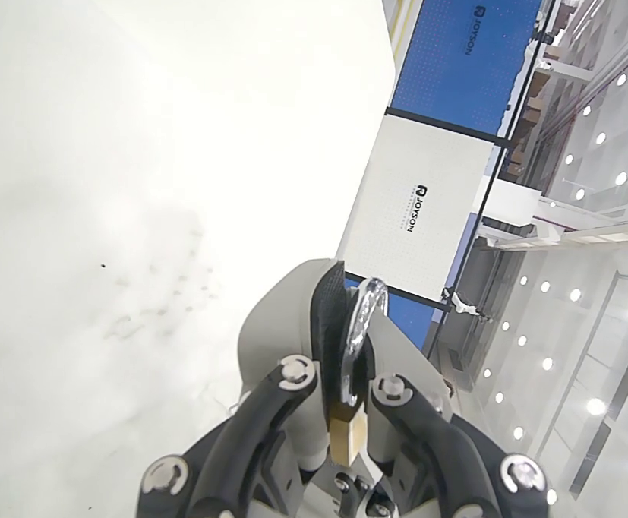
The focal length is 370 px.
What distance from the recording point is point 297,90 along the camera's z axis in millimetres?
303

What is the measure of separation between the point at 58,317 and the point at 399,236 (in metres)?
3.123

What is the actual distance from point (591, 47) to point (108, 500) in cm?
969.6

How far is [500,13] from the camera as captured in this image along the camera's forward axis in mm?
2740

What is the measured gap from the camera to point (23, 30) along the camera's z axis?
120mm

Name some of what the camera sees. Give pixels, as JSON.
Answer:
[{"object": "shackle", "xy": [364, 314]}]

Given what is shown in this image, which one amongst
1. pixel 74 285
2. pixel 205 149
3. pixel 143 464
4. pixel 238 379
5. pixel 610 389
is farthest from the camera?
pixel 610 389

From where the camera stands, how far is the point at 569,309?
6128mm

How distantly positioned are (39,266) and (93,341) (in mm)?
56

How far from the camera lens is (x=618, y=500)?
4326mm

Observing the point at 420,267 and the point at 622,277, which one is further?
the point at 622,277

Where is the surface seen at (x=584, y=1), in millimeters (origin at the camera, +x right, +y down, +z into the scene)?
(5186, -5036, 6617)

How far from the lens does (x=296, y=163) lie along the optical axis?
1.157 feet

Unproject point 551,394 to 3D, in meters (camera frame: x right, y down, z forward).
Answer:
(4.338, 2.455, 5.938)

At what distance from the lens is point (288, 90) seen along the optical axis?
0.949 feet

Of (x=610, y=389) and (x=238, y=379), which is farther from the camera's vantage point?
(x=610, y=389)

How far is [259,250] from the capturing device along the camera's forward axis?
34.2 cm

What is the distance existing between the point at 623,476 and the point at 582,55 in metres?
7.753
